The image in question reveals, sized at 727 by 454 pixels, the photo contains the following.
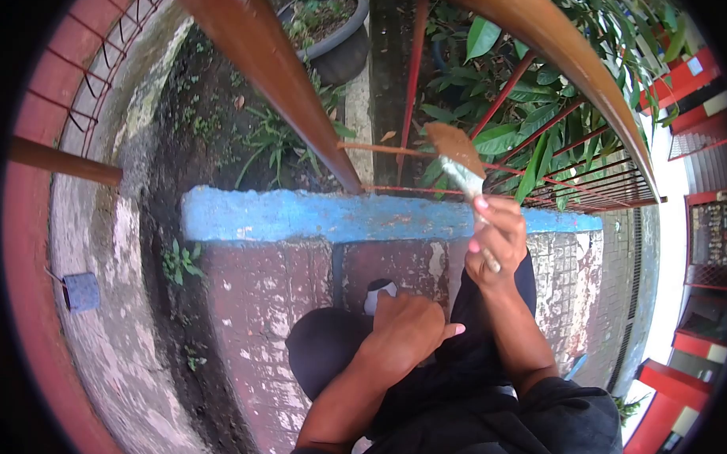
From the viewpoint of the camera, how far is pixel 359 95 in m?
1.02

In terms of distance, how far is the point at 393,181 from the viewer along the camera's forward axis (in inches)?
48.42

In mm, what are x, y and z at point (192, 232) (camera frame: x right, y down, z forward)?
(-428, 15, 500)

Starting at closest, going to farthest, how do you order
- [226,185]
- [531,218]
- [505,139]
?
1. [505,139]
2. [226,185]
3. [531,218]

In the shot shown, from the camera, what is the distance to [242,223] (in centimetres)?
54.9

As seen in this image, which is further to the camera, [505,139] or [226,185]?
[226,185]

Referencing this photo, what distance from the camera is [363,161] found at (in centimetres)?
99.9

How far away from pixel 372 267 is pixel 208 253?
1.615 ft

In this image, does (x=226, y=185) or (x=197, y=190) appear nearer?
(x=197, y=190)

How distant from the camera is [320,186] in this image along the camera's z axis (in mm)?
1053

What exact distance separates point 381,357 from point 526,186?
14.13 inches

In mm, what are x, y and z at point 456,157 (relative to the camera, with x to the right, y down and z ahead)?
(113, -86, 277)

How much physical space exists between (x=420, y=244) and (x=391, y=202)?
16.2 cm

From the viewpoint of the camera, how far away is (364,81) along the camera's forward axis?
3.352ft

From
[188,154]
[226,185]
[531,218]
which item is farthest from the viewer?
[531,218]

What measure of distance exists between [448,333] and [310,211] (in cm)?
43.6

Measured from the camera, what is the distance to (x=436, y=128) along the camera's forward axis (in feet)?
0.97

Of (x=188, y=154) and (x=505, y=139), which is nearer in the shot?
(x=505, y=139)

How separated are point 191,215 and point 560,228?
1705mm

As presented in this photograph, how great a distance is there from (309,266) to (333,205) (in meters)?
0.17

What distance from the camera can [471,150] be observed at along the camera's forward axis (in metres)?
0.30

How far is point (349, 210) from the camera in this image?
2.108 ft

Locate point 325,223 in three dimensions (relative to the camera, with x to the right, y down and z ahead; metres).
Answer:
(-0.095, -0.009, 0.615)
